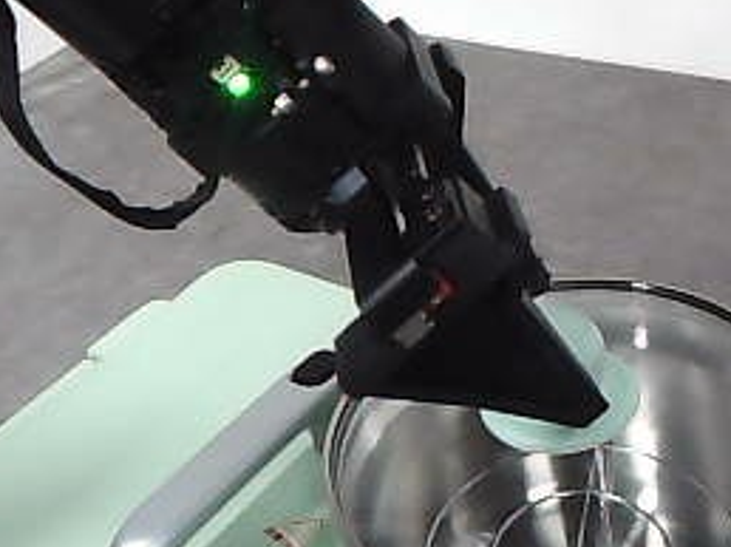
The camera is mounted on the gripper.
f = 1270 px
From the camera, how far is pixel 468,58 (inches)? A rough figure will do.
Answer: Its depth is about 38 in.
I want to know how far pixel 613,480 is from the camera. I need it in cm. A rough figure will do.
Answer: I'd say 43 cm.
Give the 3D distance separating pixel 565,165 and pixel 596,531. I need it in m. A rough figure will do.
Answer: They're about 0.42 m apart.
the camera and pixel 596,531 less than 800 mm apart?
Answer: yes
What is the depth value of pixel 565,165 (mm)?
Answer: 815 mm, roughly.
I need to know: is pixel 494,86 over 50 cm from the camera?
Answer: yes
